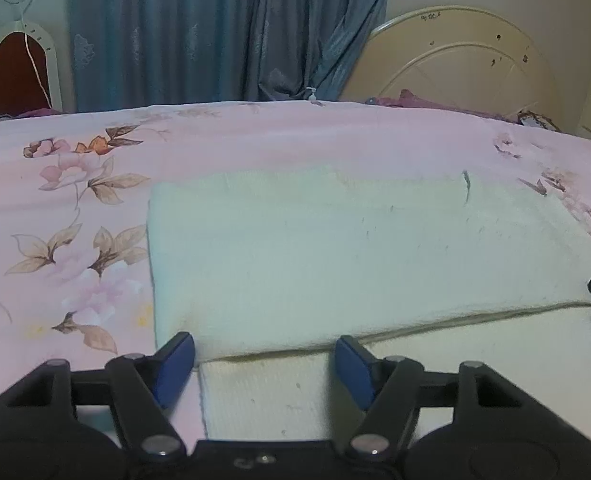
How far from the camera would you say the point at (109, 68) is? Answer in a sentence.

Looking through the camera, the point at (109, 68) is about 119.3cm away.

How far from the camera would you say the cream knitted garment at (347, 260) is? Answer in a sentence.

Looking through the camera, the cream knitted garment at (347, 260) is about 21.7cm away.

How far from the camera would you say the cream round headboard at (456, 55) is? Answer in a sentence.

Looking through the camera, the cream round headboard at (456, 55) is about 154.7cm away.

How far from the camera would you say the pink floral bedsheet at (14, 222) is? Answer in a sentence.

Looking through the camera, the pink floral bedsheet at (14, 222) is about 20.7cm away.

How far from the camera would you say the point at (399, 33) is? Answer in a sentence.

Looking through the camera, the point at (399, 33) is about 144.1cm away.

How far from the camera would you say the point at (301, 459) is? Answer in a sentence.

Looking through the camera, the point at (301, 459) is about 5.5cm away.

Tell me the distance from the viewpoint to the point at (481, 84). Answer in a sentence.

The estimated depth of the point at (481, 84) from the camera is 166.0cm.

Length of the straight line joining the cream knitted garment at (347, 260) and the point at (241, 285)? Answer in a sentence.

The point at (241, 285) lies at a distance from the cream knitted garment at (347, 260) of about 6.8cm.

